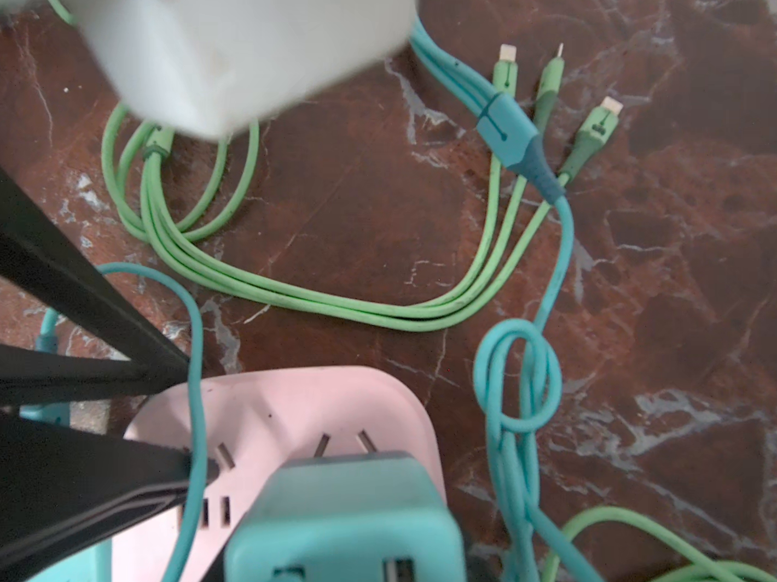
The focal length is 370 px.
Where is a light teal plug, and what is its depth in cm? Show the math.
Location: (348, 523)
Opposite edges: (226, 547), (463, 547)
Size in pixels = 463 - 226 = 237 px
Real size ≈ 4.0 cm
Depth = focal length * real size / size in pixels = 370 * 4.0 / 237 = 6.2 cm
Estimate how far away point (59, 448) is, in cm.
5.8
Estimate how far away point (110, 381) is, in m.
0.11
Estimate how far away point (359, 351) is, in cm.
14.3
